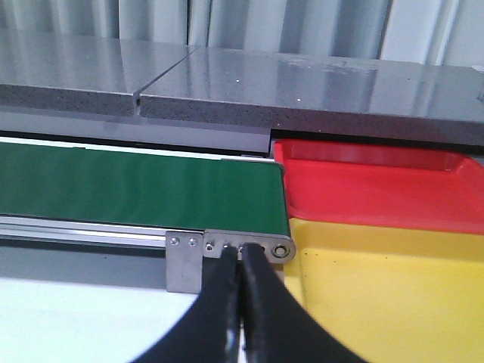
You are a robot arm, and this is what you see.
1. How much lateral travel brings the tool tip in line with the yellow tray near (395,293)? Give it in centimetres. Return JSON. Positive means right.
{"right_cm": 14.6}
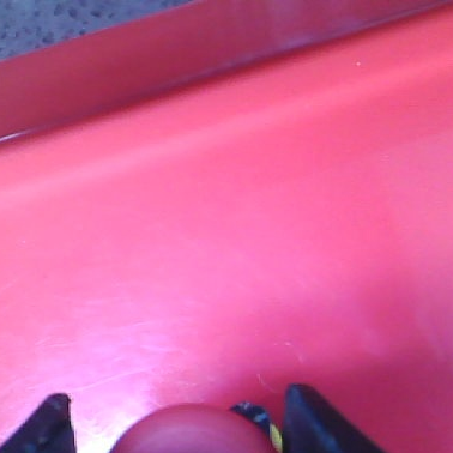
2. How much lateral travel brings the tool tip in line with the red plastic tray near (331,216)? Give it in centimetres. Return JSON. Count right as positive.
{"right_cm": 4.8}
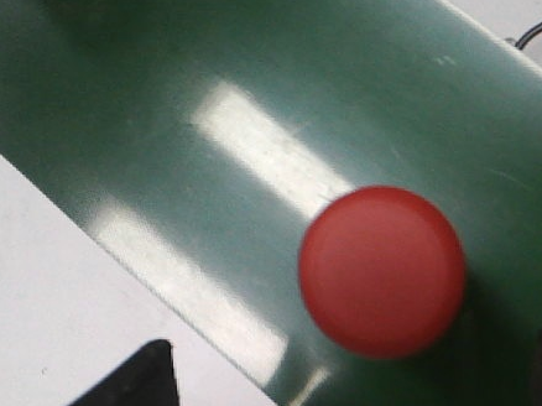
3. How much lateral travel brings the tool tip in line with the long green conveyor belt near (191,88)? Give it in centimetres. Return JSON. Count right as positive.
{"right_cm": -6.3}
